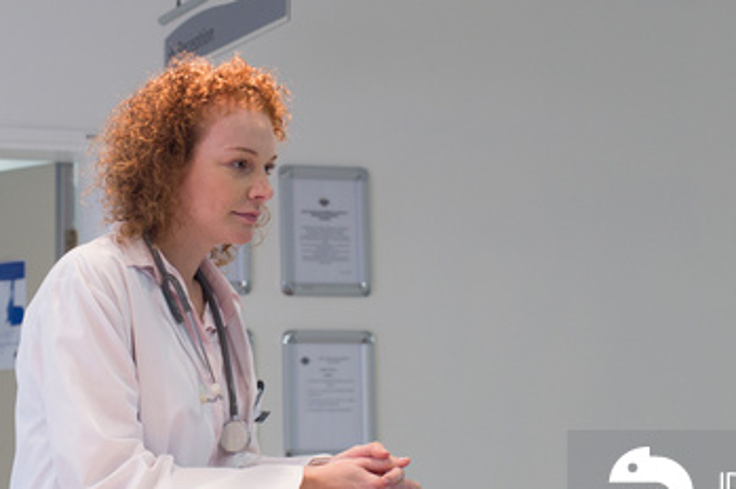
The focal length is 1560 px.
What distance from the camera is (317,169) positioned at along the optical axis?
5.13 metres

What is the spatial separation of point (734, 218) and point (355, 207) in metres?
1.53

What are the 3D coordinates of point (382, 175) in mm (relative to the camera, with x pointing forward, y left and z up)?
(5265, -49, 231)

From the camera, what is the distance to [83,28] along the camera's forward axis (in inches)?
193

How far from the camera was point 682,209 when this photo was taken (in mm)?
5755

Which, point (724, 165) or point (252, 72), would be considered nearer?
point (252, 72)

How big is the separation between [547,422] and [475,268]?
586 mm

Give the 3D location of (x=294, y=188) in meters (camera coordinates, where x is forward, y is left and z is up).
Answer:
(5.10, 0.24, 0.18)

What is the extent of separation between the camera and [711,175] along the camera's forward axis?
583 centimetres

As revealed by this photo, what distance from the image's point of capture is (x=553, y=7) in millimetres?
5622

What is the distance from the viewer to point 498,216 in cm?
545

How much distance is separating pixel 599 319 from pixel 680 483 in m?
2.72

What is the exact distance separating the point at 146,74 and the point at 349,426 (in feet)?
4.33

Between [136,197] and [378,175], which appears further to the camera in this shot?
[378,175]

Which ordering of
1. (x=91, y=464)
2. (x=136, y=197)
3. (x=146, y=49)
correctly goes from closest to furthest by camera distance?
(x=91, y=464) → (x=136, y=197) → (x=146, y=49)

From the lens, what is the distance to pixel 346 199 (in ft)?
17.0

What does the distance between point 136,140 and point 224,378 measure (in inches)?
14.0

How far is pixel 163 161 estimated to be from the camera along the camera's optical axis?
204 cm

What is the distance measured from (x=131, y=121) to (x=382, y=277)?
314 cm

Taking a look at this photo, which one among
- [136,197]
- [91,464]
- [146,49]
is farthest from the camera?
[146,49]

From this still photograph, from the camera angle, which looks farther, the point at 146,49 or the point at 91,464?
the point at 146,49

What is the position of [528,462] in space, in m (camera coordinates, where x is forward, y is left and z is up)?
(5.40, -0.54, -0.74)

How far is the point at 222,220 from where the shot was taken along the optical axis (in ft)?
6.67
